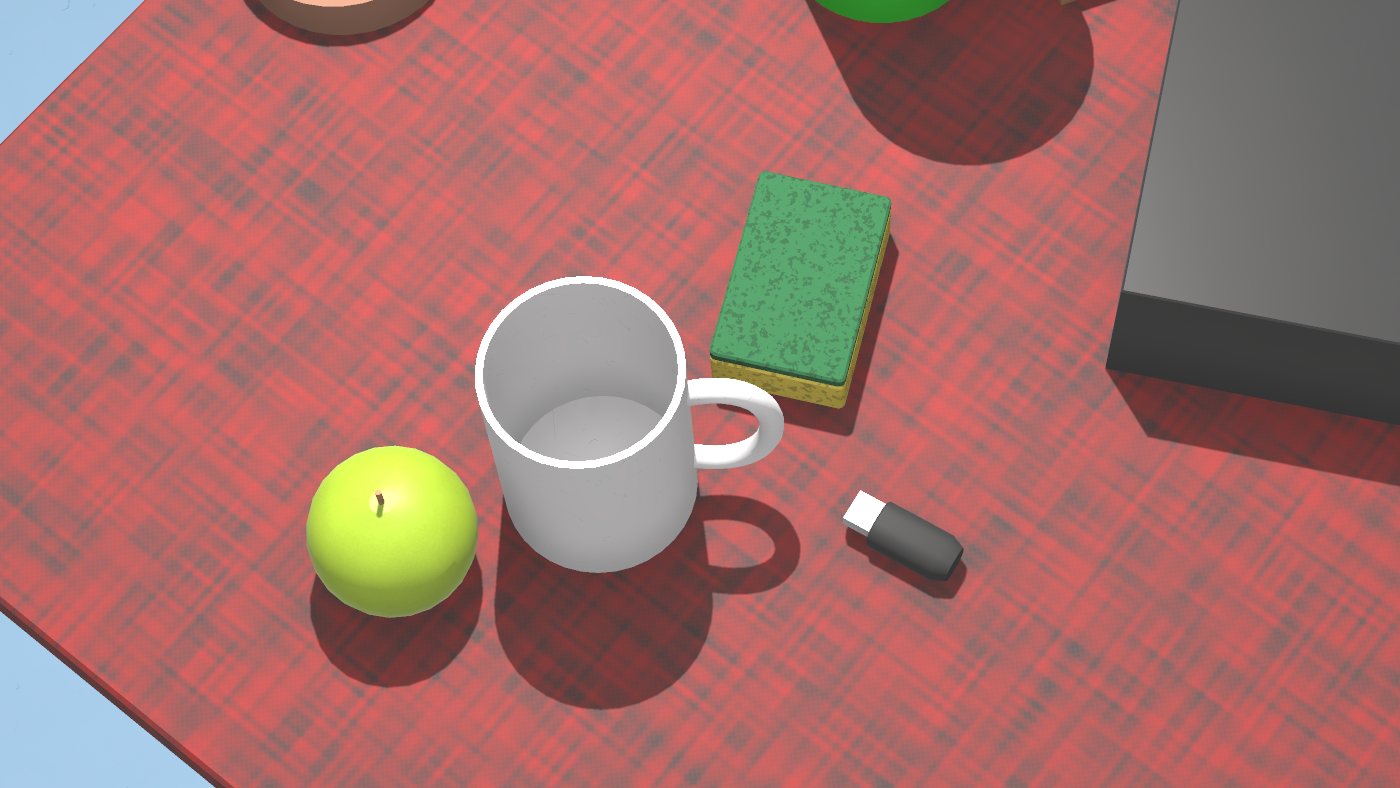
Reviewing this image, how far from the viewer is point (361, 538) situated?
1.150 meters

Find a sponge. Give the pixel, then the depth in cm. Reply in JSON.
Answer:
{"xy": [801, 288], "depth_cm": 122.2}

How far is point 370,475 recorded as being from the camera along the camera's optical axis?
3.805 feet

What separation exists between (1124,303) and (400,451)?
29.5 centimetres

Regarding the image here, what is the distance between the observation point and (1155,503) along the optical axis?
1.208 metres

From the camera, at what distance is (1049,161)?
1275 millimetres

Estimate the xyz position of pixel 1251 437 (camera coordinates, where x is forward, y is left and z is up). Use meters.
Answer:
(1.218, -0.229, -0.018)

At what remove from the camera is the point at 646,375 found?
1199 millimetres

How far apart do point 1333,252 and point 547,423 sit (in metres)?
0.329

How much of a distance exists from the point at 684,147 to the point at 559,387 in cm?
13.6

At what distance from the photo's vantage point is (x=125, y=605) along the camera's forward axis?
3.962ft

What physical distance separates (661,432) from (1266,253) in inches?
10.14

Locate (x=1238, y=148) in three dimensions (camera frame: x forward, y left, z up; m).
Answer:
(1.190, -0.218, 0.099)

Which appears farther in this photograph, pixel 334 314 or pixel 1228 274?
pixel 334 314

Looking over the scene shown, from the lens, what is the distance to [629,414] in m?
1.229

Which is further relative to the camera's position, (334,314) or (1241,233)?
(334,314)

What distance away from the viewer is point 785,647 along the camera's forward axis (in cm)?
118.9
